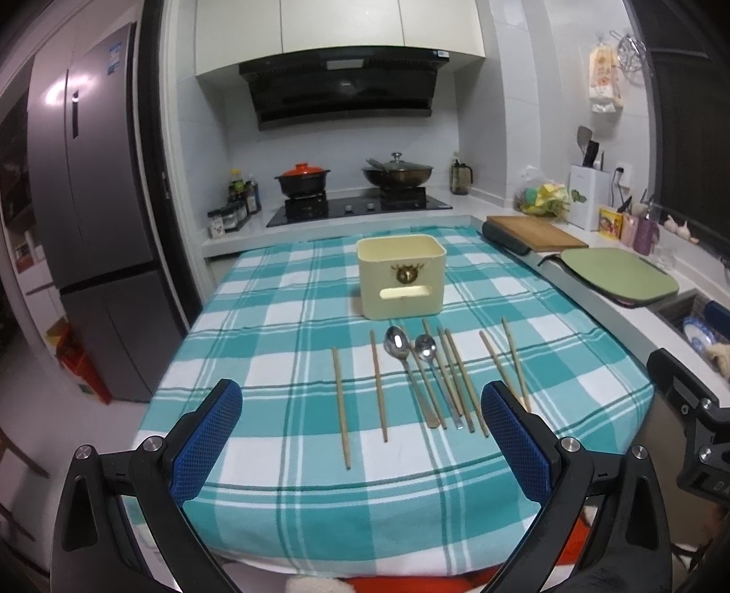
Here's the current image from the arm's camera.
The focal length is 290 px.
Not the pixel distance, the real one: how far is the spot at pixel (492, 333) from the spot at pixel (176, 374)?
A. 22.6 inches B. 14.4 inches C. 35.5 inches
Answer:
A. 22.6 inches
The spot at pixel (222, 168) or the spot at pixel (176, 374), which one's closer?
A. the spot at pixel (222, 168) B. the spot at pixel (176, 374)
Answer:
B. the spot at pixel (176, 374)
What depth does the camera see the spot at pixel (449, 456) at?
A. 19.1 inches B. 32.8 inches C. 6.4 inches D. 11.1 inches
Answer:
D. 11.1 inches
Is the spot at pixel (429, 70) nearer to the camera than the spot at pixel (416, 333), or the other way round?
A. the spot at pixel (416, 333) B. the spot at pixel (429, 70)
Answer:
A. the spot at pixel (416, 333)
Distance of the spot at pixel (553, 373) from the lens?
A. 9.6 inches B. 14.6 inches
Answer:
B. 14.6 inches
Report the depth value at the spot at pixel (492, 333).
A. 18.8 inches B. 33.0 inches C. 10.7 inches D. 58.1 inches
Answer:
A. 18.8 inches
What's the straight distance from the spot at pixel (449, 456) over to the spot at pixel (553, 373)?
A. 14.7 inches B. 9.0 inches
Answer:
B. 9.0 inches
